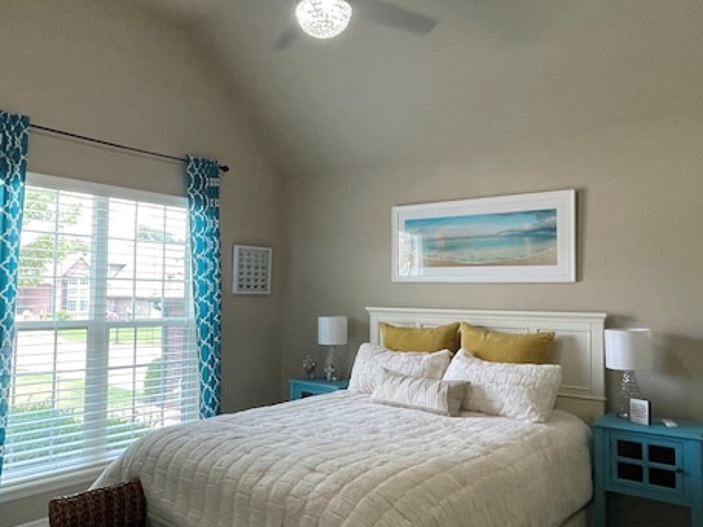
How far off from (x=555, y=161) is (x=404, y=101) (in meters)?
1.14

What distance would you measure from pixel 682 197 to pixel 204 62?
11.6 ft

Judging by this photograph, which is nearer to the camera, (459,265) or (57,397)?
(57,397)

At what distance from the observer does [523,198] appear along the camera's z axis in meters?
3.83

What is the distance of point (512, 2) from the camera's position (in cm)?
312

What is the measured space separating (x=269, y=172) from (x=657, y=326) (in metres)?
3.33

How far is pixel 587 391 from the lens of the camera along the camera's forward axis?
3457 mm

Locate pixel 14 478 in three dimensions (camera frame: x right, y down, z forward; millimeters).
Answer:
(-2100, 1339, 3119)

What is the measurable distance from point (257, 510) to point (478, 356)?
2.08 meters

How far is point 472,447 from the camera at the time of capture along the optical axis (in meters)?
2.47

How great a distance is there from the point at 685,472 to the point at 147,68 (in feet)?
14.0

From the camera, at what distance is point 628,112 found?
3.43 meters

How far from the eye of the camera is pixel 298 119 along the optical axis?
4.52 m

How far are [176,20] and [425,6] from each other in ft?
6.36

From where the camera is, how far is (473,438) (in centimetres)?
263

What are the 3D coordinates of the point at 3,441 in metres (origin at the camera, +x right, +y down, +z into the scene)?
(-2.05, 1.05, 2.95)

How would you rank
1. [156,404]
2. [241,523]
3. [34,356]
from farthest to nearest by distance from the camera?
[156,404] > [34,356] > [241,523]

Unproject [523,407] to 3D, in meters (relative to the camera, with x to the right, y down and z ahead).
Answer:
(0.95, 0.81, 3.08)

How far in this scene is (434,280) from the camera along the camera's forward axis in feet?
13.9

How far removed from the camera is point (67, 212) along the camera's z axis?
3.43 meters

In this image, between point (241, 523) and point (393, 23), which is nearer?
point (241, 523)

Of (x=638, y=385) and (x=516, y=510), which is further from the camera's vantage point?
(x=638, y=385)

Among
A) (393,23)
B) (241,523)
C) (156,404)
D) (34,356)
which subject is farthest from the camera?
(156,404)
